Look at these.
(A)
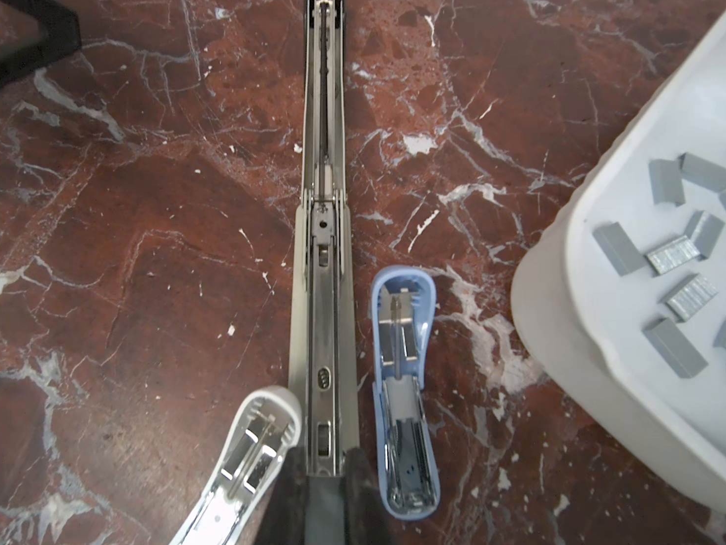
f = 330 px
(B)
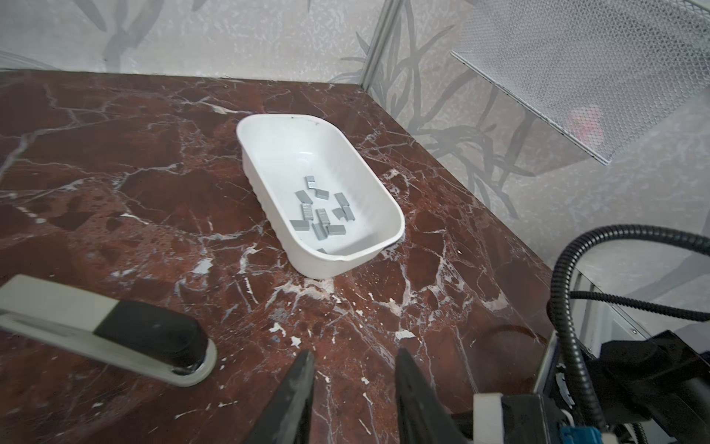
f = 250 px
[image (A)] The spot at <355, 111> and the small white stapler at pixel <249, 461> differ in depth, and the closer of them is the small white stapler at pixel <249, 461>.
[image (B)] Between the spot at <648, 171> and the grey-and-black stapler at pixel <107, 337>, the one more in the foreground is the grey-and-black stapler at pixel <107, 337>.
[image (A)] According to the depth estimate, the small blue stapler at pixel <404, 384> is 6.5 inches from the camera.
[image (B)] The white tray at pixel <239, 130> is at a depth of 12.7 inches.
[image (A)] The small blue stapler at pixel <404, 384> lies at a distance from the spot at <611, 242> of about 5.7 inches.
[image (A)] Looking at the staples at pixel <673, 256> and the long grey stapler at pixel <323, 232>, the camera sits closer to the long grey stapler.
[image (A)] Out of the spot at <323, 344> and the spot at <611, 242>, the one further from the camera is the spot at <611, 242>.
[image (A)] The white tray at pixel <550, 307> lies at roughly 6.0 inches from the camera.
